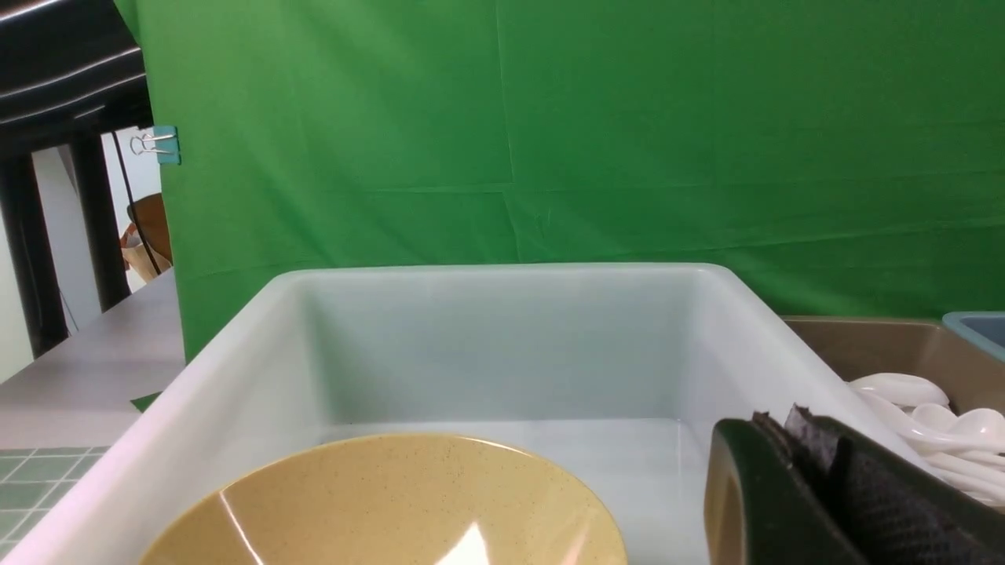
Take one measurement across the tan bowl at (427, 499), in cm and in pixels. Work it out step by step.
Real size ≈ 20.5 cm
Edge pixels: (203, 499), (598, 499)
Size in pixels = 598 - 203 = 395 px
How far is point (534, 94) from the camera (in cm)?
62.3
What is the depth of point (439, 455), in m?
0.425
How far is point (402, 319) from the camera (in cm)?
64.6
